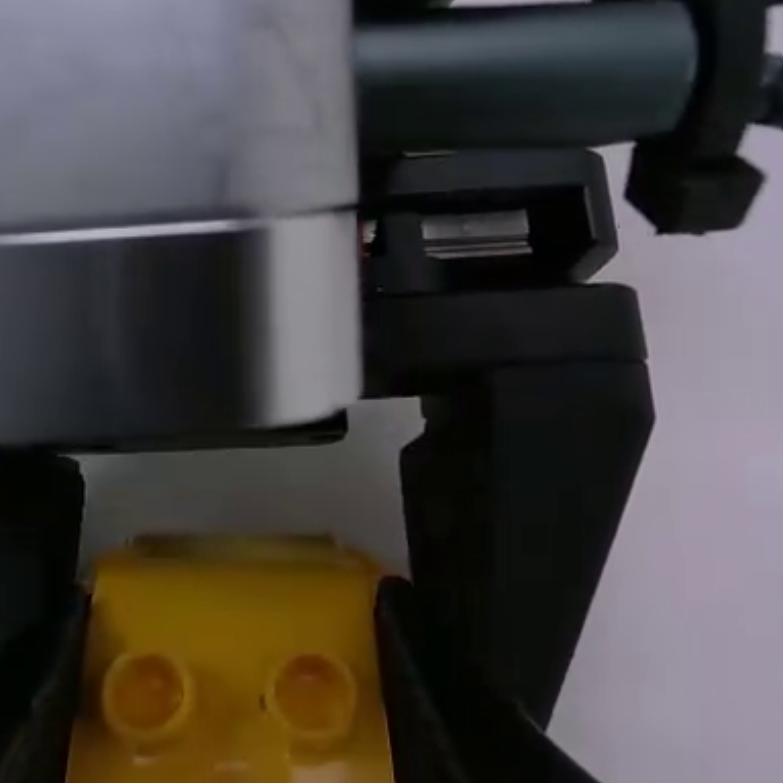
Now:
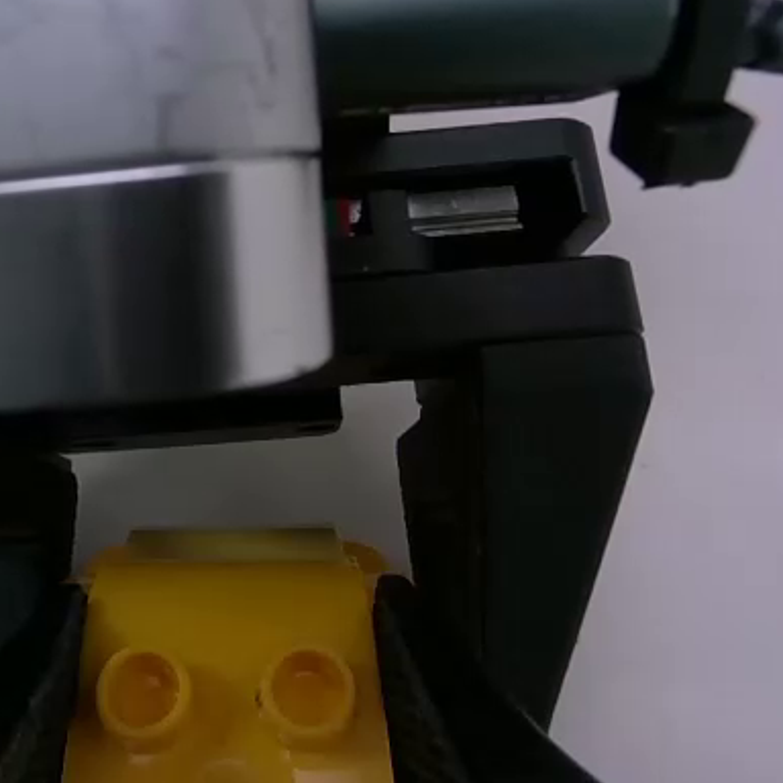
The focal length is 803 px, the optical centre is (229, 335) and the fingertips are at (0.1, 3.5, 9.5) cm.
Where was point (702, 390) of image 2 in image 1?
[700, 402]
